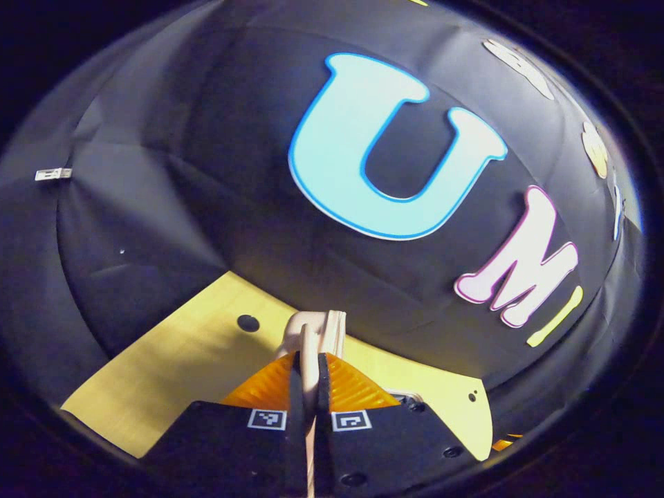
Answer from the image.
Query: Depth check: which is nearer the camera, the point at (485,193) or the point at (369,348)?
Result: the point at (485,193)
Query: Which is further off, the point at (151,237) or the point at (227,101)?
Result: the point at (151,237)
Query: Is the point at (285,317) or the point at (380,117) the nearer one?
Result: the point at (380,117)
